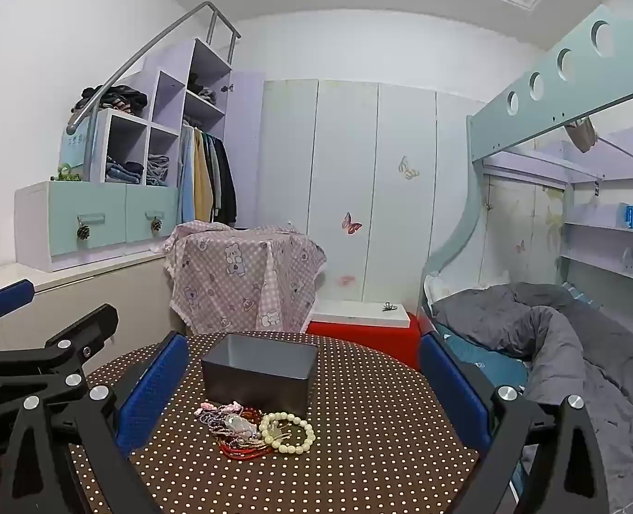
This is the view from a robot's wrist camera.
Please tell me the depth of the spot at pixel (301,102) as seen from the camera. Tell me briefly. Depth: 1.67 metres.
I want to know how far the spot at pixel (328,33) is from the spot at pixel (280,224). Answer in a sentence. I'd say 1.45 metres.
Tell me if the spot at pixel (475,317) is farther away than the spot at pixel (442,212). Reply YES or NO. NO
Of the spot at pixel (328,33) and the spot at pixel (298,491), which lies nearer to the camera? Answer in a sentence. The spot at pixel (298,491) sits closer.
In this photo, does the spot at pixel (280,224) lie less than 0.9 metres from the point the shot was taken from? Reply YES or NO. NO
